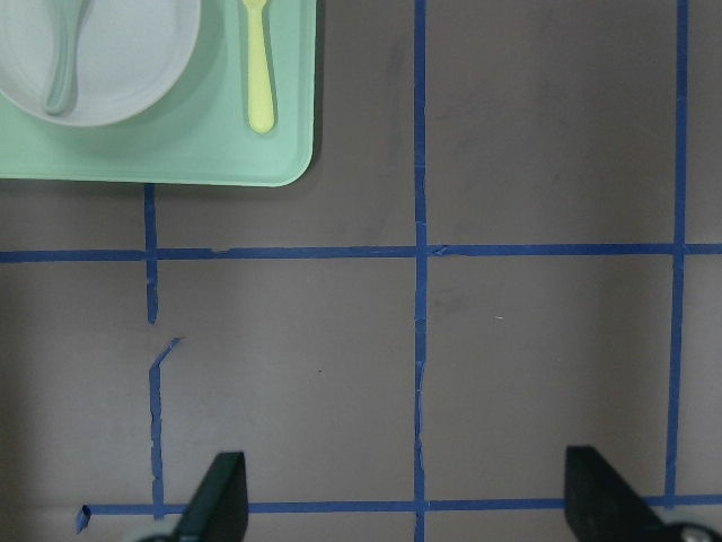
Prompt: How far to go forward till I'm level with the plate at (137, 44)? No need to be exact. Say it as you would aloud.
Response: thirty-two centimetres

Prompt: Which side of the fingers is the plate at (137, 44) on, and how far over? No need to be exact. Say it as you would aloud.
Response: left twenty-one centimetres

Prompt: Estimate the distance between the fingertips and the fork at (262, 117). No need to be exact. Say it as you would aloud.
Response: thirty-seven centimetres

